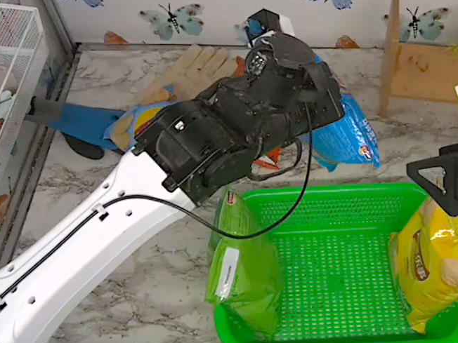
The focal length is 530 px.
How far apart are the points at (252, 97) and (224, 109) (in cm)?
2.9
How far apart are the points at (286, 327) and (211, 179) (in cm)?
49.5
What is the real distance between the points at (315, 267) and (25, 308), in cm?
57.1
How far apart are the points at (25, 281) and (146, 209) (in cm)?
10.3
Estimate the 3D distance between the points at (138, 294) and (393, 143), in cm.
55.9
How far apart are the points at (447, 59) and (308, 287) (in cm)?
53.3
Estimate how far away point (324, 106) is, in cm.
57.9
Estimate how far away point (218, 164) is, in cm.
44.7
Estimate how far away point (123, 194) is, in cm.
43.3
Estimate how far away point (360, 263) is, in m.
0.910
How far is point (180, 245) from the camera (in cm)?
92.7
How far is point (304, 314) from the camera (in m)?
0.853
